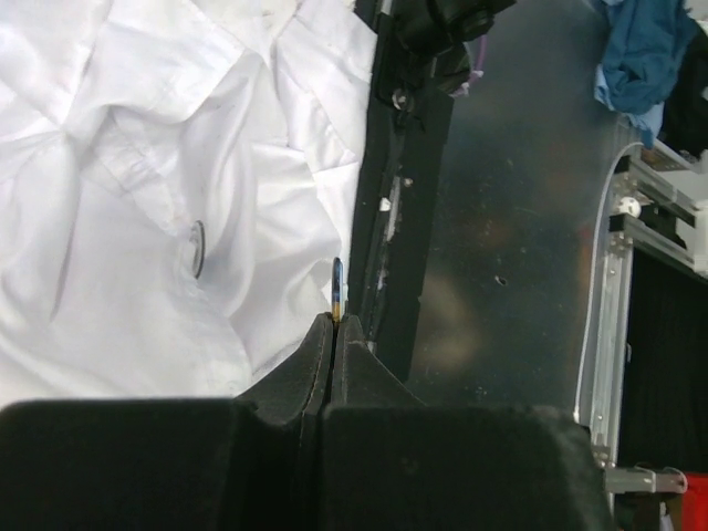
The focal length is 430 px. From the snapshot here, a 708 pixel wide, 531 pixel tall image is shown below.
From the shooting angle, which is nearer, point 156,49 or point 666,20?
point 156,49

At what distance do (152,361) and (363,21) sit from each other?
44.4cm

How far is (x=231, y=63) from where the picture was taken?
0.37 metres

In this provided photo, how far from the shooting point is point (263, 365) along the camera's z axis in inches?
10.56

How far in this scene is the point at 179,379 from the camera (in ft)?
0.78

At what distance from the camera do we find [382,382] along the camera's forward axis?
3.47 inches

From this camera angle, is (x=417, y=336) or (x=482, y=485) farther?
(x=417, y=336)

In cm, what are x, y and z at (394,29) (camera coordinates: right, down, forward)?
(4.4, -28.6, 50.9)

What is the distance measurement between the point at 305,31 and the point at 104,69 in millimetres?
213

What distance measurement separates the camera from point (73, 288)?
0.28 meters

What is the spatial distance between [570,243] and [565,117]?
0.671 feet

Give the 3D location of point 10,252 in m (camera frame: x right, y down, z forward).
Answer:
(-0.197, -0.010, 0.244)

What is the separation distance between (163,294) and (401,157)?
1.121 ft

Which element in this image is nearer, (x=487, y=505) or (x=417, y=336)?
(x=487, y=505)

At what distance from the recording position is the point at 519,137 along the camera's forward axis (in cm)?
62.8

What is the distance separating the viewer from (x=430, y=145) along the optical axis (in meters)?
0.54

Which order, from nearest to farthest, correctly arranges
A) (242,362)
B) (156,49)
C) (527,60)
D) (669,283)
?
(242,362) → (156,49) → (527,60) → (669,283)

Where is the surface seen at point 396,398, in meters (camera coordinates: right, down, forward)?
(0.007, 0.023, 0.079)

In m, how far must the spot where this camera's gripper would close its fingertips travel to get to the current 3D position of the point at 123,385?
0.16

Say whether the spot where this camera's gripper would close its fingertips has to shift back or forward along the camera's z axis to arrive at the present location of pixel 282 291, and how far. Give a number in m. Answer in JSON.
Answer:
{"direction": "forward", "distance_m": 0.144}

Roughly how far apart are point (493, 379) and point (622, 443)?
0.34 metres

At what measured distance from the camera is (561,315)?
0.66m

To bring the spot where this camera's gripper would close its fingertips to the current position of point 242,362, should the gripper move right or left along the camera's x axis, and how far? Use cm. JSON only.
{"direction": "left", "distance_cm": 6.1}

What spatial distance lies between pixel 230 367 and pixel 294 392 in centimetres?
18.1

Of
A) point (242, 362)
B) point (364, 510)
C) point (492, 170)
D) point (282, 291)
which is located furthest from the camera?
point (492, 170)

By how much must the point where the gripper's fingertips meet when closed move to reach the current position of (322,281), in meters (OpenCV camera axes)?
(-0.022, -0.010, 0.209)

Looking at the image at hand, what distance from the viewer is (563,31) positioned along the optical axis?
0.70 metres
